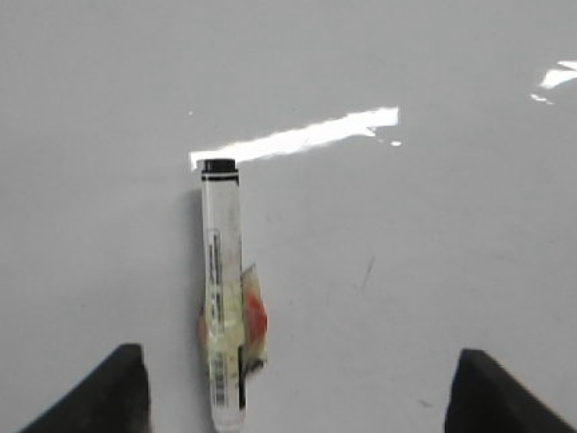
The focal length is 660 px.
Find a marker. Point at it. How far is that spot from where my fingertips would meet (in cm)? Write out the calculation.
Where the fingertips would meet: at (298, 393), depth ≈ 11.6 cm
Marker: at (218, 178), depth ≈ 26.3 cm
Forward = object depth − fingertip depth = 26.3 − 11.6 = 14.7 cm
Right of the fingertips ≈ -3.3 cm
Down from the fingertips ≈ -4.4 cm
Distance = √(forward² + right² + down²) = √(14.7² + (-3.3)² + (-4.4)²) = 15.7 cm
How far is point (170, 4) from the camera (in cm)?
27.7
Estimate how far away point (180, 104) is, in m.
0.282
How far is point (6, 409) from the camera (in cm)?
27.6
